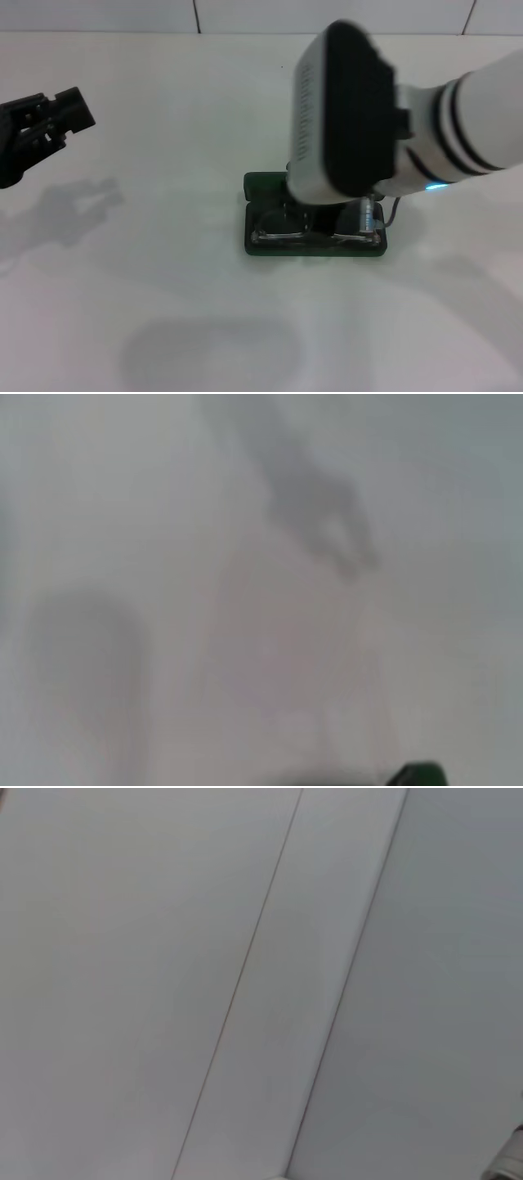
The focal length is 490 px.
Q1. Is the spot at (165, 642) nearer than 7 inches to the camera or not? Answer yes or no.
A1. No

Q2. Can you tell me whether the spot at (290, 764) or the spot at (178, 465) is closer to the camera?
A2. The spot at (290, 764)

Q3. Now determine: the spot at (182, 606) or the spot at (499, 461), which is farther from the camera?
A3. The spot at (499, 461)

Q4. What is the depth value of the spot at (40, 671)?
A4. Around 11.2 inches

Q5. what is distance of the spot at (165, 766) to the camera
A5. Around 11.0 inches

